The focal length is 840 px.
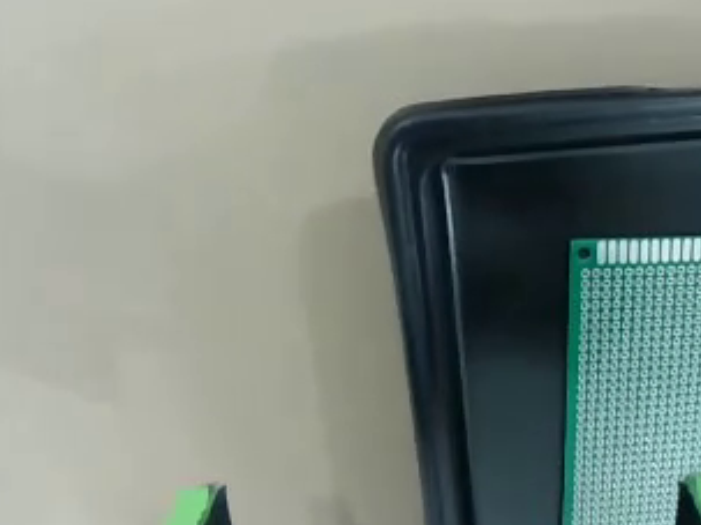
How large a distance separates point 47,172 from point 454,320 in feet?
0.327

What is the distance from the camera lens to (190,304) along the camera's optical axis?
191mm

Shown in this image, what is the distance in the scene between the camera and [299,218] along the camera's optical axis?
0.604 ft

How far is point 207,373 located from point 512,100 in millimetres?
98

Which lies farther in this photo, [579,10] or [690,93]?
[579,10]

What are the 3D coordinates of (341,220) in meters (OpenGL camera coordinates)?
(-0.002, 0.009, -0.183)

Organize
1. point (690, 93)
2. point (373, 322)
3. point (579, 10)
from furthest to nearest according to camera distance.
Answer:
1. point (373, 322)
2. point (579, 10)
3. point (690, 93)

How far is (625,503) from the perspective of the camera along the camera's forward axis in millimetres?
198

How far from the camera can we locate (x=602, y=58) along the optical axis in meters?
0.170

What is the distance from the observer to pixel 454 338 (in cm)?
18.6

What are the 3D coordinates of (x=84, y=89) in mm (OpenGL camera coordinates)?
(-60, 38, -179)

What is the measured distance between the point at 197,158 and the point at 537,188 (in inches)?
2.95

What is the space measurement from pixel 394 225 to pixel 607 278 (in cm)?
6.0

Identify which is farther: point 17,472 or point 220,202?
point 17,472

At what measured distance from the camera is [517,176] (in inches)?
6.97

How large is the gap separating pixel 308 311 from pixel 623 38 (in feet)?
0.304

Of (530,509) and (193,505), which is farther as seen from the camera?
(530,509)

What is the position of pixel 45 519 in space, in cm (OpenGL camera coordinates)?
(-8.5, -7.0, -21.1)

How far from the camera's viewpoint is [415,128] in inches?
5.75

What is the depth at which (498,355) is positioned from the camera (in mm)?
188

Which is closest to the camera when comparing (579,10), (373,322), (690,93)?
(690,93)

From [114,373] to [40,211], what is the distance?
0.140 ft

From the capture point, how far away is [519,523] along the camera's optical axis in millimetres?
201
